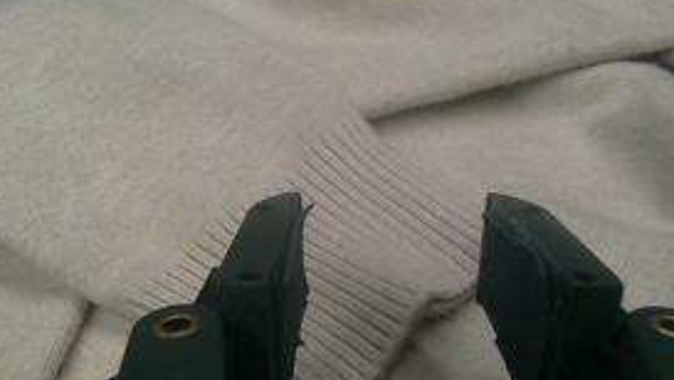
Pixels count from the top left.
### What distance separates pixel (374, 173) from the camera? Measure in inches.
5.9 inches

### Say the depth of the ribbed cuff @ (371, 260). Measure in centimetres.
12.5 centimetres

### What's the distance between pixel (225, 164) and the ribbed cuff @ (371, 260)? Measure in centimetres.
5.9 centimetres

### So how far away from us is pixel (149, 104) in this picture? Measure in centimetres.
17.3 centimetres

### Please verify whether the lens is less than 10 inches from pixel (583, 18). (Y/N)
Y

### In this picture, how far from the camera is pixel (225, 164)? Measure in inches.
6.3 inches

